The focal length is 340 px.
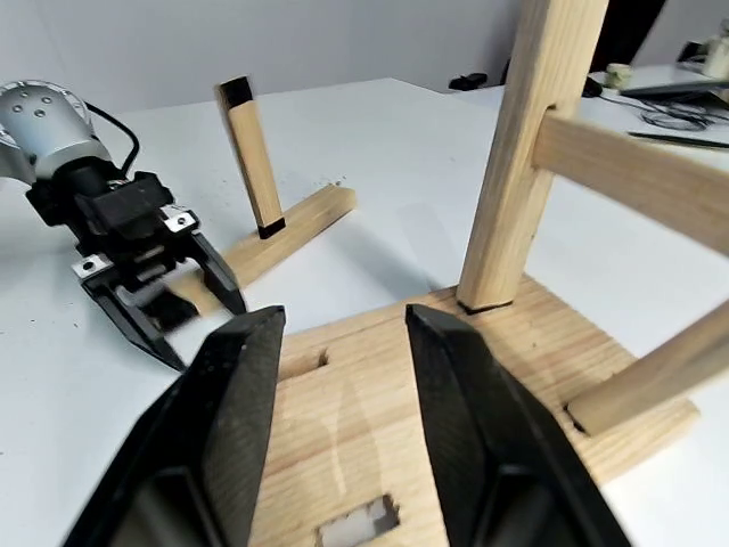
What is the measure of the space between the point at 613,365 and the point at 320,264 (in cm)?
22.2

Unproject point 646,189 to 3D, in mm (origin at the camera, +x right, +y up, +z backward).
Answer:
(104, 37, -125)

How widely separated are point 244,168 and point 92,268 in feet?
0.401

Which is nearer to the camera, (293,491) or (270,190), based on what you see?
(293,491)

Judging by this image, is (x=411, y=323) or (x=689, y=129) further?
(x=689, y=129)

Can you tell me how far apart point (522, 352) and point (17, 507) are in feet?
0.926

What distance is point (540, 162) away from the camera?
164 millimetres

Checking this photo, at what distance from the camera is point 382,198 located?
39.7 cm

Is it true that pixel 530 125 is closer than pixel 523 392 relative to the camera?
No

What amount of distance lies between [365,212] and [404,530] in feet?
0.976

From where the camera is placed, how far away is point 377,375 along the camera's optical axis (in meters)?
0.196

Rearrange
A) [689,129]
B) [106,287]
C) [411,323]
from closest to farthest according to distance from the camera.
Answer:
[411,323]
[106,287]
[689,129]

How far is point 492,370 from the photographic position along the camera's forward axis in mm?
67

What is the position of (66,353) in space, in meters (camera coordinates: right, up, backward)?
(-0.206, -0.043, -0.243)

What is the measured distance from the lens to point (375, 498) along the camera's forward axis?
0.154 metres

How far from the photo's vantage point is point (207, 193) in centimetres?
41.4

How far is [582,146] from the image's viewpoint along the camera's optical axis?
0.470 feet

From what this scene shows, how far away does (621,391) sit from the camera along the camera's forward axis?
0.151m

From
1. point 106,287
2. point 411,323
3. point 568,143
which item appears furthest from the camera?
point 106,287

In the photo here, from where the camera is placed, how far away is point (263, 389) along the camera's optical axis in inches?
3.25

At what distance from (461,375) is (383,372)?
0.135 m

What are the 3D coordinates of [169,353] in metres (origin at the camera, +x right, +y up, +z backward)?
(-0.122, -0.039, -0.223)

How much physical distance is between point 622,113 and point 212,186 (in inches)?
28.21
